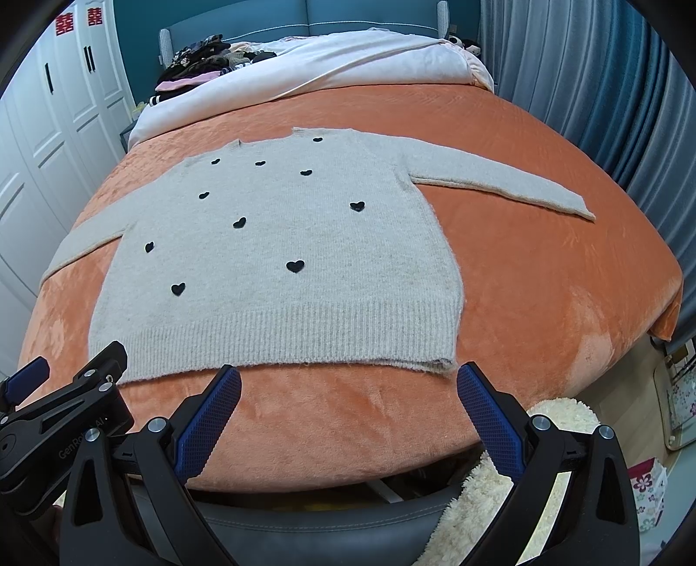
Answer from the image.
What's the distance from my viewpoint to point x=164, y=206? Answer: I'd estimate 39.6 centimeters.
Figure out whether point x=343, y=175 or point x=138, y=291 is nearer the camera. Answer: That's point x=138, y=291.
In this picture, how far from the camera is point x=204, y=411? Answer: 7.7 centimeters from the camera.
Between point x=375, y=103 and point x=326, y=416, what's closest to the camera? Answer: Going with point x=326, y=416.
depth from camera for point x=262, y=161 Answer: Its depth is about 45.2 centimeters.
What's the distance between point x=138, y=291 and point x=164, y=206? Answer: Around 20.1 centimeters.
